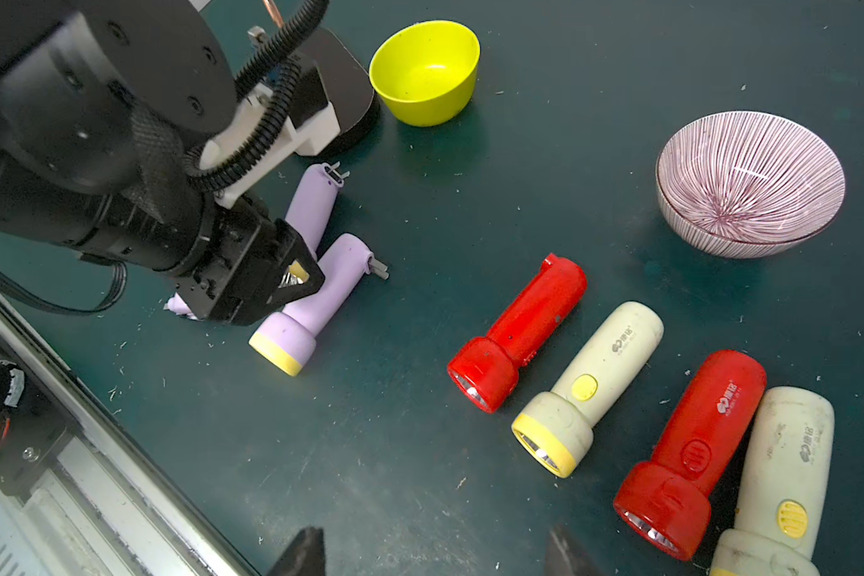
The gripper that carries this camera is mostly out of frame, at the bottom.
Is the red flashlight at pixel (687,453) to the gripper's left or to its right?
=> I'd say right.
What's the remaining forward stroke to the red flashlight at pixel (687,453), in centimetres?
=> 12.3 cm forward.
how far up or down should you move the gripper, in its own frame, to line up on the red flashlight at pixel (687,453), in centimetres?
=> Move 9.0 cm down.
